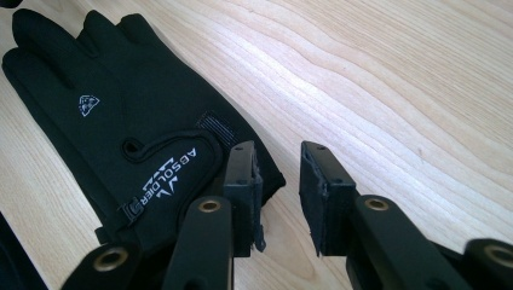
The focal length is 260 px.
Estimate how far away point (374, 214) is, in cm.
6.5
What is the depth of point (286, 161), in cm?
17.3
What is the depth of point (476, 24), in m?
0.20
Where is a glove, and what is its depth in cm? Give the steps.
Pixel: (143, 128)
Endpoints: (60, 152), (196, 74)
Size in pixels = sqrt((196 - 60)**2 + (152 - 74)**2) = 157 px
Real size ~ 10.0 cm
Depth = focal length * real size / size in pixels = 260 * 10.0 / 157 = 16.6 cm
